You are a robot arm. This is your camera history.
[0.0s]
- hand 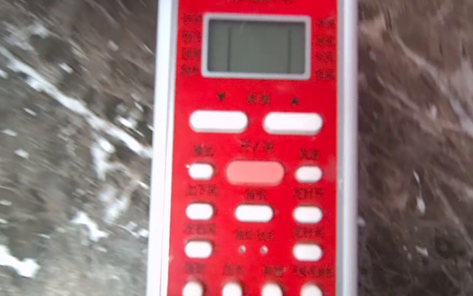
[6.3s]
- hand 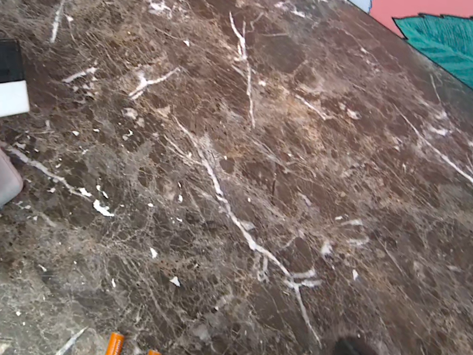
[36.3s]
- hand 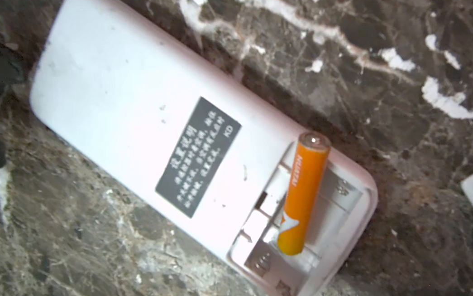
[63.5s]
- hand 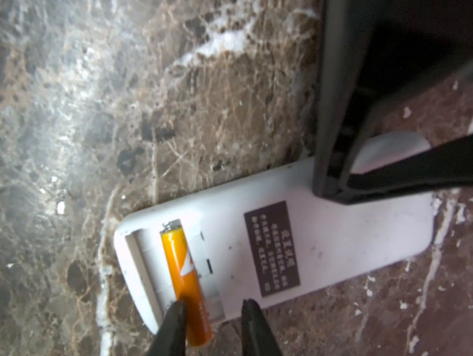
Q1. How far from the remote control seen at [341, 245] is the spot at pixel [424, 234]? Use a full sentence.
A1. The spot at pixel [424, 234] and the remote control seen at [341, 245] sit about 3.8 centimeters from each other.

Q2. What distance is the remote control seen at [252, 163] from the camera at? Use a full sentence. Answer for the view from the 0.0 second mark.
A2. The camera's distance to the remote control seen at [252, 163] comes out to 8.9 centimeters.

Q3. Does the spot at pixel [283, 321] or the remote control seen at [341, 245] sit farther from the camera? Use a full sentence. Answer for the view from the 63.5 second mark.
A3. Checking the spot at pixel [283, 321] against the remote control seen at [341, 245], the farther from the camera turns out to be the spot at pixel [283, 321].

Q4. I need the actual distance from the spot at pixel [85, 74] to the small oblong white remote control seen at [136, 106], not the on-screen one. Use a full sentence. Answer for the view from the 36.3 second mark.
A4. The vector from the spot at pixel [85, 74] to the small oblong white remote control seen at [136, 106] has a length of 2.3 centimeters.

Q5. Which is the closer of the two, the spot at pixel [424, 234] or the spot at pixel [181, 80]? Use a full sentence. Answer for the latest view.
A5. Between the spot at pixel [424, 234] and the spot at pixel [181, 80], the one more in the foreground is the spot at pixel [181, 80].

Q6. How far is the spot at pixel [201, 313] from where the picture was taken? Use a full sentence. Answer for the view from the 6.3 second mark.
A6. The camera's distance to the spot at pixel [201, 313] comes out to 27.3 centimeters.

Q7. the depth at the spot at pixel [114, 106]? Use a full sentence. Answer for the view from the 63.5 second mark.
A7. The camera's distance to the spot at pixel [114, 106] comes out to 9.5 centimeters.

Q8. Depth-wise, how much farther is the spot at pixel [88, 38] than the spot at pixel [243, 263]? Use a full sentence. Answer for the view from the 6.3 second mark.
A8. The spot at pixel [88, 38] is more remote from the camera than the spot at pixel [243, 263] by 4.9 centimeters.

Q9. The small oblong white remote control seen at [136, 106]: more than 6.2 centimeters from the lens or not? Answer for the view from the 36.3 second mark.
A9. yes

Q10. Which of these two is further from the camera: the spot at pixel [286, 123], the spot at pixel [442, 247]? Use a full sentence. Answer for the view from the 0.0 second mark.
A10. Seen from the camera, of the spot at pixel [286, 123] and the spot at pixel [442, 247] the further one is the spot at pixel [442, 247].

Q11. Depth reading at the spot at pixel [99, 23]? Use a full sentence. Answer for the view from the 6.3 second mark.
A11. From the lens, the spot at pixel [99, 23] is about 36.7 centimeters away.

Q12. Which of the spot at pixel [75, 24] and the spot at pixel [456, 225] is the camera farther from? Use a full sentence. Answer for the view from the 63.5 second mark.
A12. Comparing the spot at pixel [75, 24] with the spot at pixel [456, 225], the object at greater depth is the spot at pixel [456, 225].

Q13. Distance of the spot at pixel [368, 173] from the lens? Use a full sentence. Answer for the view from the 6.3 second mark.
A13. Along the camera's viewing axis, the spot at pixel [368, 173] is 39.3 centimeters out.

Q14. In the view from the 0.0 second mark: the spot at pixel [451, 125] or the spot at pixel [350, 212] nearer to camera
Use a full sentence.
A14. Of the spot at pixel [350, 212] and the spot at pixel [451, 125], the one nearer the lens is the spot at pixel [350, 212].

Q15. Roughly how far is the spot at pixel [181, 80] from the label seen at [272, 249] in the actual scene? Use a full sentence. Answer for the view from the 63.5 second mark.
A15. From the spot at pixel [181, 80] to the label seen at [272, 249] it is 7.2 centimeters.

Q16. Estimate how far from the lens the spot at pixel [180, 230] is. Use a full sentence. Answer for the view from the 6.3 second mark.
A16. The camera sees the spot at pixel [180, 230] at a depth of 29.5 centimeters.

